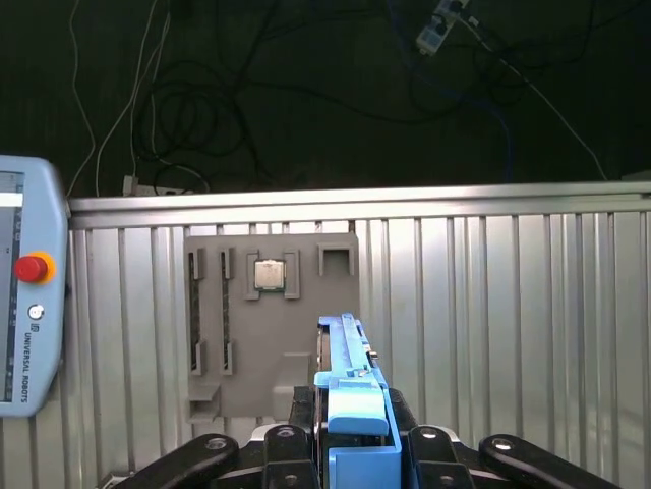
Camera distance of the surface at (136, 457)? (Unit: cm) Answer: Its depth is about 48.9 centimeters.
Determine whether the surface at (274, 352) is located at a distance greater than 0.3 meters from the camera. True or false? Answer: true
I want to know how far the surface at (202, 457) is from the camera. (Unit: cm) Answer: That's 9.4 centimeters.
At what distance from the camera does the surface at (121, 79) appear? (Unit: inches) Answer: 51.8 inches, roughly.
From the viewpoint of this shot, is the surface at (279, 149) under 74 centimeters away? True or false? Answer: false
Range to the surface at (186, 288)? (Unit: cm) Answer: 45.6 centimeters from the camera.
